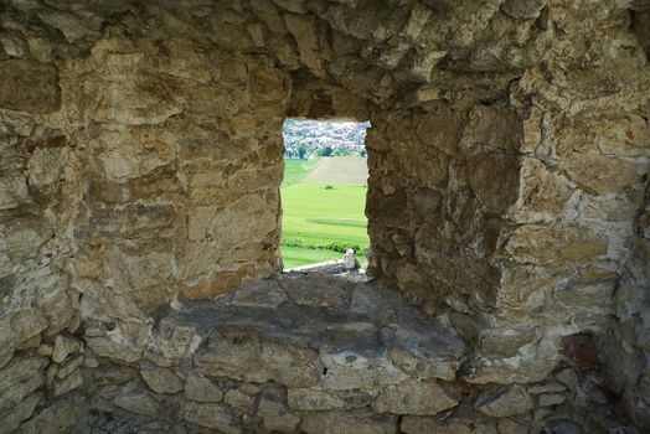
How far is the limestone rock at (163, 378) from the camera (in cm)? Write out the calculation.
Edges: (140, 373), (183, 383)
Actual size ≈ 21.1 cm
Size in the image = sqrt((183 - 140)^2 + (383 - 373)^2) = 44 px
Focal length ≈ 470 px
Distance from the camera = focal length * actual size / size in the image = 470 * 21.1 / 44 = 225.4 cm
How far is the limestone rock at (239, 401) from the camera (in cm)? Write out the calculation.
Edges: (224, 395), (253, 403)
Actual size ≈ 14.6 cm
Size in the image = sqrt((253 - 224)^2 + (403 - 395)^2) = 30 px
Distance from the camera = focal length * actual size / size in the image = 470 * 14.6 / 30 = 228.7 cm
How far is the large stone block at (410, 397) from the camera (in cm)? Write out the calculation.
Edges: (375, 397), (460, 397)
Actual size ≈ 38.0 cm
Size in the image = 460 - 375 = 85 px
Distance from the camera = focal length * actual size / size in the image = 470 * 38.0 / 85 = 210.1 cm
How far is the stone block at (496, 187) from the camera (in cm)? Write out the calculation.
Edges: (493, 152), (493, 214)
Actual size ≈ 24.7 cm
Size in the image = 214 - 152 = 62 px
Distance from the camera = focal length * actual size / size in the image = 470 * 24.7 / 62 = 187.2 cm
